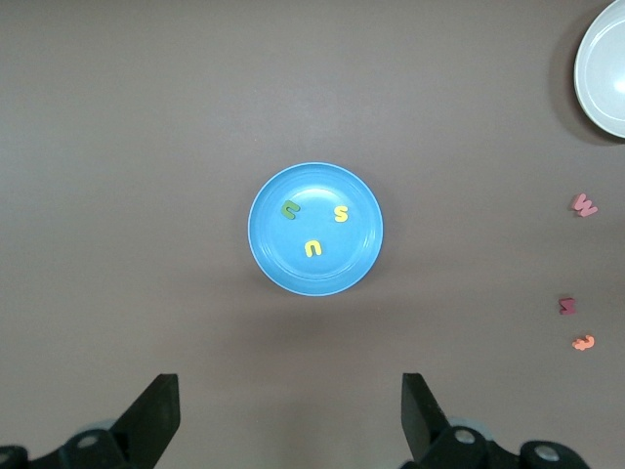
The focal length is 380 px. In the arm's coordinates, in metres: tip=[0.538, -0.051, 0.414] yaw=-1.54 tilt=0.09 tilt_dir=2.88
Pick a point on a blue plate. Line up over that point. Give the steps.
Blue plate: at (315, 215)
Going straight down, the gripper lands at: (316, 232)
Error right in the picture ≈ 0.000 m
Error up in the picture ≈ 0.025 m
Picture right, in the arm's axes = (cos(yaw), sin(yaw)) = (cos(-1.54), sin(-1.54)) = (0.031, -1.000)
Picture up, in the arm's axes = (-sin(yaw), cos(yaw)) = (1.000, 0.031)
Move = error right × picture right + error up × picture up = 0.000 × (0.031, -1.000) + 0.025 × (1.000, 0.031) = (0.025, 0.001) m
New position = tip + move = (0.538, -0.051) + (0.025, 0.001) = (0.563, -0.050) m
Distance to move = √(0.025² + 0.001²) = 0.025 m
Already lined up (within 0.02 m)? 0.025 ≥ 0.02, so no
